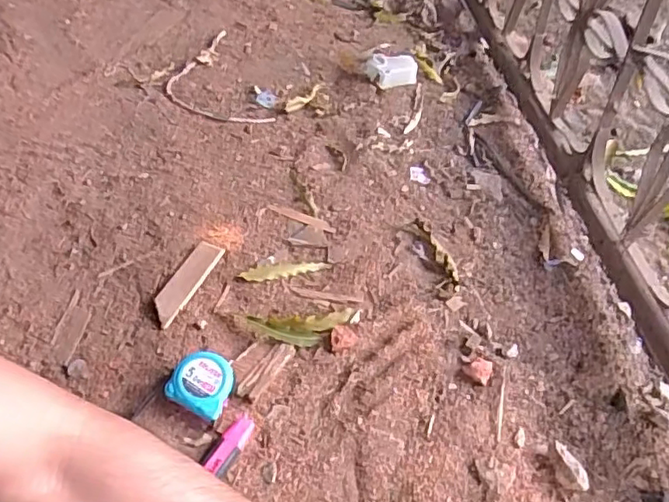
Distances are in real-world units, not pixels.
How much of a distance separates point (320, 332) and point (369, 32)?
822 mm

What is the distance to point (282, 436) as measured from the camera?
64.0 centimetres

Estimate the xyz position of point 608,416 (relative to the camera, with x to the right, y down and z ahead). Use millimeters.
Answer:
(316, 191, 690)

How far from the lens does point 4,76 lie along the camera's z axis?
108.4 centimetres

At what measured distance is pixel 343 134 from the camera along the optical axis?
3.339ft

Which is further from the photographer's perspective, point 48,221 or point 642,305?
point 48,221

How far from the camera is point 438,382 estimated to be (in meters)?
0.69

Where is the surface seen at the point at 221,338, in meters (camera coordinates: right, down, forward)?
(-0.134, 0.104, 0.714)

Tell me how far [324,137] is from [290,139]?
6.0 cm

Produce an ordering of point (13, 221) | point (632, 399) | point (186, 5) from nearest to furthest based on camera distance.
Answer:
point (632, 399)
point (13, 221)
point (186, 5)

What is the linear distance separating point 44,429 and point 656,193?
681 mm

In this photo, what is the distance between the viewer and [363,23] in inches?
52.26

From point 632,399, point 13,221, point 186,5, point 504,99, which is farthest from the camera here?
point 186,5

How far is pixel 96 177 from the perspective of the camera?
0.91 metres

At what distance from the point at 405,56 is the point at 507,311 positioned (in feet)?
1.99

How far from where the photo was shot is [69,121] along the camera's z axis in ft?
3.27

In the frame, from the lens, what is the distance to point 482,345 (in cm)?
73.4

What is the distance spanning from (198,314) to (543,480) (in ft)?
1.41

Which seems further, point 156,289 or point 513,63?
point 513,63

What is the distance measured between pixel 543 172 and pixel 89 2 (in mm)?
1021

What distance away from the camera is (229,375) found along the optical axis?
656mm

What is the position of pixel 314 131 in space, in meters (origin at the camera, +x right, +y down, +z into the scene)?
(-0.034, -0.203, 1.018)
